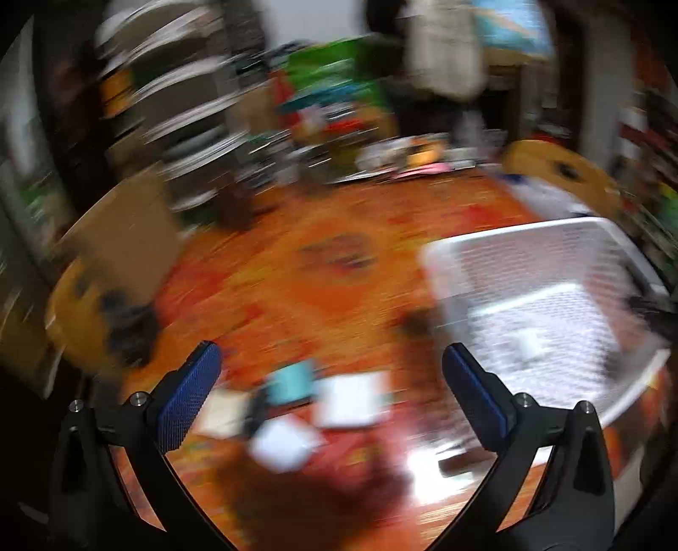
If I'm looking through this camera, how far away is the surface at <335, 461>? [centimetres] Reply in plain English. -> That's 21.7cm.
When you look at this picture and think about how far things are from the camera, which would you say is nearer, the surface at <316, 198> or the surface at <371, 238>? Reply in plain English. -> The surface at <371, 238>, by the look of it.
Find the depth of the surface at <368, 112>. [centimetres] Reply in plain English. -> It's roughly 95.1cm from the lens.
